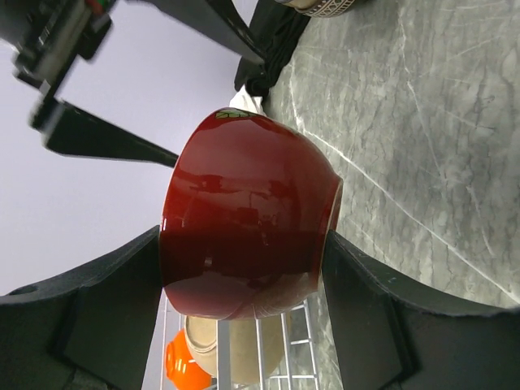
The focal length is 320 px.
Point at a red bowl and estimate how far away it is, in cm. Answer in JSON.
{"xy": [252, 205], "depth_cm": 12.7}
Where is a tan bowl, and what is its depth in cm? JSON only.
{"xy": [201, 329], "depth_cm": 30.3}
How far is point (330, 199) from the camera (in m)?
0.143
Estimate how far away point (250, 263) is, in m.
0.129
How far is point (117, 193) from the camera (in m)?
0.599
